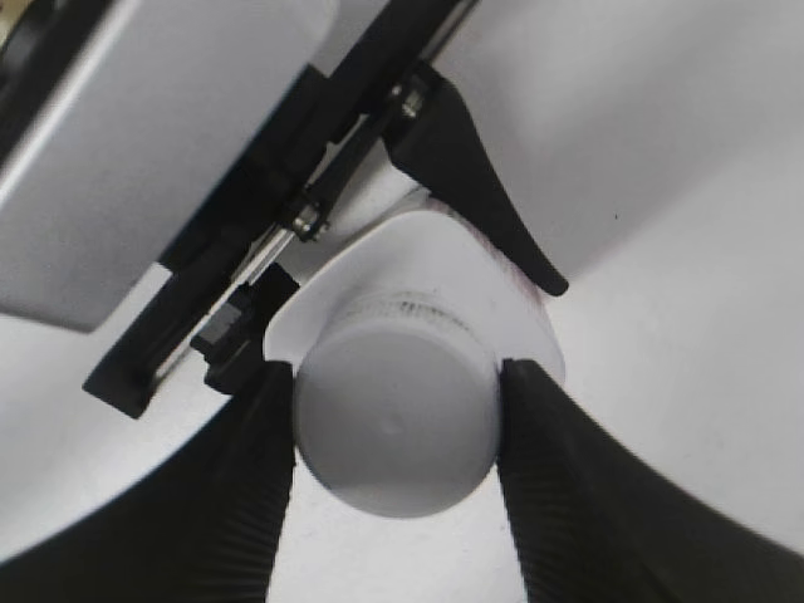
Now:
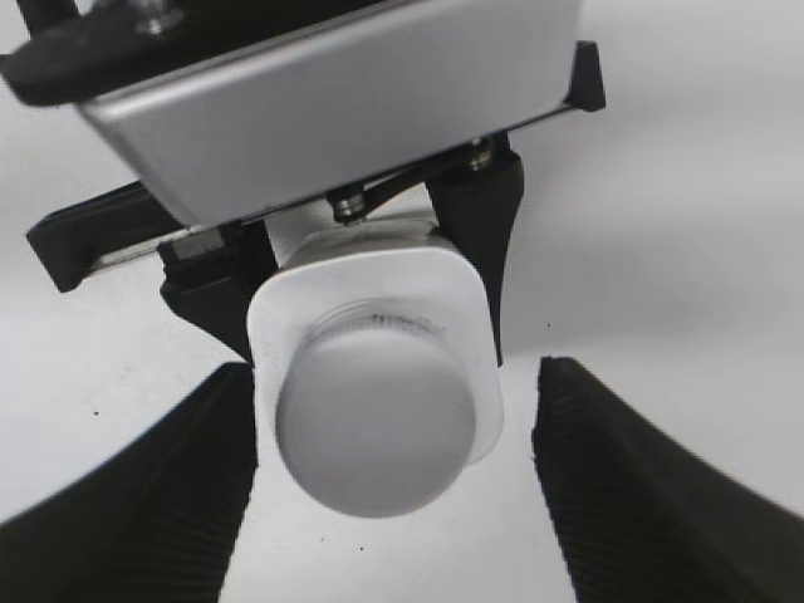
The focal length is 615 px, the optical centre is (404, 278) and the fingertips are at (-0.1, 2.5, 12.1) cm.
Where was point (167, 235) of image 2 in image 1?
[195, 328]
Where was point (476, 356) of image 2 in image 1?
[489, 302]
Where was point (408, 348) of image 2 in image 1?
[385, 334]
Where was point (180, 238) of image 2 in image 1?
[204, 325]
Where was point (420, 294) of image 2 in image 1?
[394, 270]
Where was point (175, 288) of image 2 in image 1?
[215, 370]
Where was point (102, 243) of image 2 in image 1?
[146, 361]
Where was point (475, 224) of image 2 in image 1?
[445, 167]
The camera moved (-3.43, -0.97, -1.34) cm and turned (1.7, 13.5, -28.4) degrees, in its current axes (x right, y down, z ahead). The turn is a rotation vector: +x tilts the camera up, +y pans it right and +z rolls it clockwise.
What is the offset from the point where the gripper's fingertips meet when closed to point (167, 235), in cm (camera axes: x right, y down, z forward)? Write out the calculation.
Same point in image 1: (195, 328)
Lens distortion: small
Corrected for the turn = (195, 328) rotated by (-1.7, -13.5, 28.4) degrees = (19, 196)
Parallax in x = 19 - 167 = -148 px
Pixels from centre = 19 - 404 = -385 px
Depth = (focal length * move right - pixels from centre * move ahead) / parallax = (615 * (-3.43) - (-385) * (-1.34)) / (-148) = (-2109.45 - 515.9) / (-148) = -2625.35 / (-148) = 17.7 cm
Right of the camera = (x - centre x) * depth / focal length = (167 - 404) * 17.7 / 615 = -6.8 cm
Down from the camera = (y - centre y) * depth / focal length = (235 - 278) * 17.7 / 615 = -1.2 cm
From the fingertips = (right, down, depth) - fingertips = (-6.8, -1.2, 17.7) - (-0.1, 2.5, 12.1) = (-6.7, -3.7, 5.6) cm
Between the fingers? no
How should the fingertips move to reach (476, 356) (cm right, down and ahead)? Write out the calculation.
Same point in image 1: (489, 302)
Lens distortion: small
Corrected for the turn = (489, 302) rotated by (-1.7, -13.5, 28.4) degrees = (323, 322)
Parallax in x = 323 - 476 = -153 px
Pixels from centre = 323 - 404 = -81 px
Depth = (focal length * move right - pixels from centre * move ahead) / parallax = (615 * (-3.43) - (-81) * (-1.34)) / (-153) = (-2109.45 - 108.54) / (-153) = -2217.99 / (-153) = 14.5 cm
Right of the camera = (x - centre x) * depth / focal length = (476 - 404) * 14.5 / 615 = 1.7 cm
Down from the camera = (y - centre y) * depth / focal length = (356 - 278) * 14.5 / 615 = 1.8 cm
From the fingertips = (right, down, depth) - fingertips = (1.7, 1.8, 14.5) - (-0.1, 2.5, 12.1) = (1.8, -0.7, 2.4) cm
Between the fingers? no
